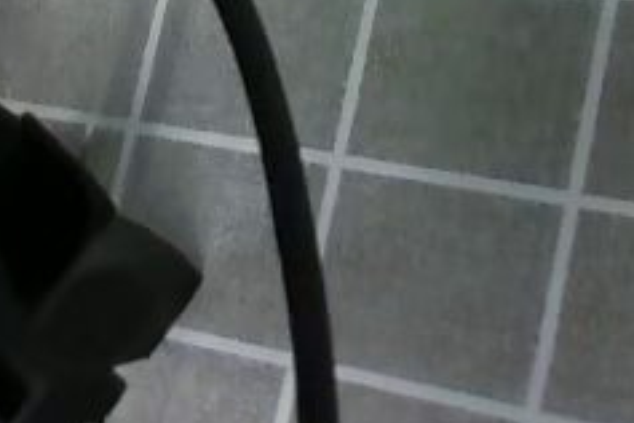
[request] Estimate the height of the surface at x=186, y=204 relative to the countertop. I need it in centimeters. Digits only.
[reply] 0
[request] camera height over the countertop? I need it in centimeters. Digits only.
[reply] 28
